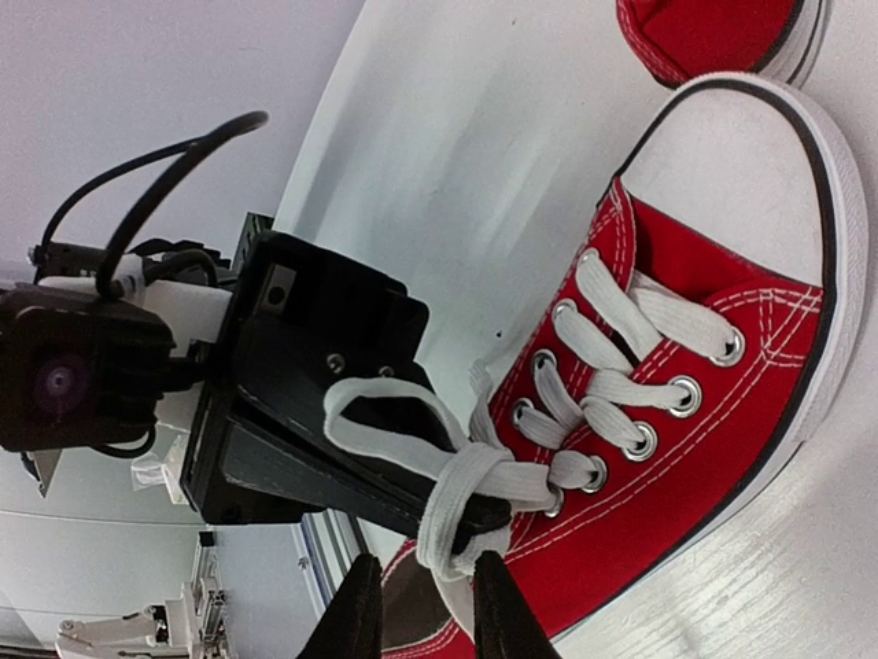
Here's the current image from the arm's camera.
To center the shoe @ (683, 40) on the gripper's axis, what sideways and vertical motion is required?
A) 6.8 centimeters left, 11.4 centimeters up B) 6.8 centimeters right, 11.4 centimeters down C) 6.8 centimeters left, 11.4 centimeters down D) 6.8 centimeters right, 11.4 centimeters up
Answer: D
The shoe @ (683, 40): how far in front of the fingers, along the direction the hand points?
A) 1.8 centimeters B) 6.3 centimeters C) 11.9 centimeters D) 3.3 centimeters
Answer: B
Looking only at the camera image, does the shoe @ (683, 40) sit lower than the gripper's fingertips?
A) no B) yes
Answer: A
